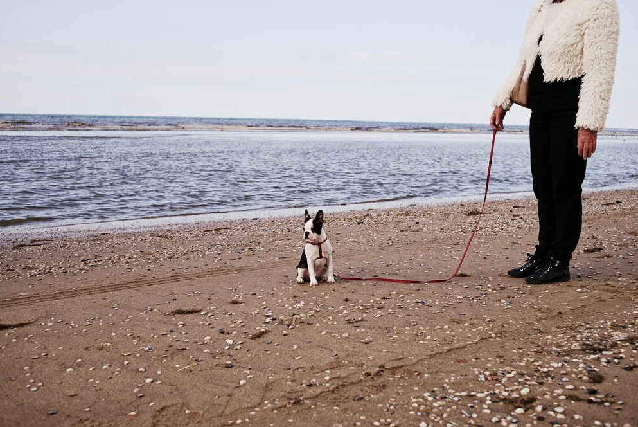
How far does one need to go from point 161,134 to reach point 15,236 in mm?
35749

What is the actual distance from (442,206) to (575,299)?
825cm

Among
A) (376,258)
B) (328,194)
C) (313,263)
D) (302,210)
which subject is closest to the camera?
(313,263)

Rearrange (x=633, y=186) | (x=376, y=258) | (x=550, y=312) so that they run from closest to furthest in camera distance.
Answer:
(x=550, y=312) < (x=376, y=258) < (x=633, y=186)

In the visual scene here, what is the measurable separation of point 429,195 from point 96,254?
10220 millimetres

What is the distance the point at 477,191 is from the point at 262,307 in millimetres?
12721

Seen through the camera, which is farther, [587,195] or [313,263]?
[587,195]

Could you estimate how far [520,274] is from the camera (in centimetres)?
512

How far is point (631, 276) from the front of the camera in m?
4.95

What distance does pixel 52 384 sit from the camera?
3168 mm

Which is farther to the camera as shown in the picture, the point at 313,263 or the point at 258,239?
the point at 258,239

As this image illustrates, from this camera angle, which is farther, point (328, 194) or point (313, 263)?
point (328, 194)

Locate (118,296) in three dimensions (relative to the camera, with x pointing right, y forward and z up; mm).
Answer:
(-2260, 5175, -931)

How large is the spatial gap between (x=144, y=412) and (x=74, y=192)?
1185 centimetres

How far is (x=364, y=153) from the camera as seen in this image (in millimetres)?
28037

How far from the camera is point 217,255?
23.2ft

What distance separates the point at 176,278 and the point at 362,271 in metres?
2.42

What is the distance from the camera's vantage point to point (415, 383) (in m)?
2.96

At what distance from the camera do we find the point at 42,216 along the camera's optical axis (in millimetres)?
10440

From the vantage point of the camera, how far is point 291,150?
2829cm

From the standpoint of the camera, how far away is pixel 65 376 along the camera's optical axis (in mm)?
3278

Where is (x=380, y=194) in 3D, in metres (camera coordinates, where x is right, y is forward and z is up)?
(1.93, 14.50, 0.60)

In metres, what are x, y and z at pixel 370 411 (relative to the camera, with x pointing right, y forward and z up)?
(0.30, 2.69, -1.16)
